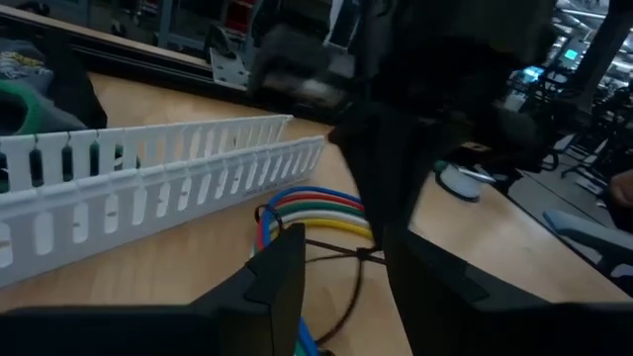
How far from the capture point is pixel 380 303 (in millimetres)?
215

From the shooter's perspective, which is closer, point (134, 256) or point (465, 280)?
point (465, 280)

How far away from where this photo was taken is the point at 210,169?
0.666 ft

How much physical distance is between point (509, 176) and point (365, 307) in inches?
24.18

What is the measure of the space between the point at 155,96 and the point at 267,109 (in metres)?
0.140

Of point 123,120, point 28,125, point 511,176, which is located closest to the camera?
point 28,125

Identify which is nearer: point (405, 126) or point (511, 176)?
point (405, 126)

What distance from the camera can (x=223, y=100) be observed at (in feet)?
1.380

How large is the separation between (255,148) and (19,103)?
13.7 centimetres

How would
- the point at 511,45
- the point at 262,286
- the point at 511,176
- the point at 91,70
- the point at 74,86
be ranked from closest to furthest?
1. the point at 262,286
2. the point at 511,45
3. the point at 74,86
4. the point at 91,70
5. the point at 511,176

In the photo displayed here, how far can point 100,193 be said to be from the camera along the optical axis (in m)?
0.153

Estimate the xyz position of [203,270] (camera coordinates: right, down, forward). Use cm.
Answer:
(-6.8, 5.3, 18.7)

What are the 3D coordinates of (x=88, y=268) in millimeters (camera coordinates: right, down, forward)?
(-118, 45, 163)

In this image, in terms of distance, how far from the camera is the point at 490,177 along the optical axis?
43.1 centimetres

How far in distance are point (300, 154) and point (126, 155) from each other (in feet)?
0.437

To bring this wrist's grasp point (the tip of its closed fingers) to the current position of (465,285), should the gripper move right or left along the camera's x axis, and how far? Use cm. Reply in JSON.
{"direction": "right", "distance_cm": 1.9}

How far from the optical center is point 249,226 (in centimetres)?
23.3

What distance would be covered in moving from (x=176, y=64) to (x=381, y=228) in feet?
1.243

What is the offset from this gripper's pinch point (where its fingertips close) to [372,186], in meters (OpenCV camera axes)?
(0.021, -0.016, 0.077)

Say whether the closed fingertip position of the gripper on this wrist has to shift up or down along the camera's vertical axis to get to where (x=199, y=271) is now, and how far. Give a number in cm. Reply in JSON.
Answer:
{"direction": "down", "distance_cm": 3.4}

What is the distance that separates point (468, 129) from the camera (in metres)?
0.190

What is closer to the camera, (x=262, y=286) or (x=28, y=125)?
(x=262, y=286)

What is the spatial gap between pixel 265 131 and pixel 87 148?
0.495 ft

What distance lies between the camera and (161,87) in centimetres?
39.1

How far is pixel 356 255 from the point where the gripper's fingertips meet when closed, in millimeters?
145

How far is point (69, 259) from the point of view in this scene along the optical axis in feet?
0.525

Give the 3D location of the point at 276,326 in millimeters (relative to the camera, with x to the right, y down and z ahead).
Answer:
(-8, 29, 63)
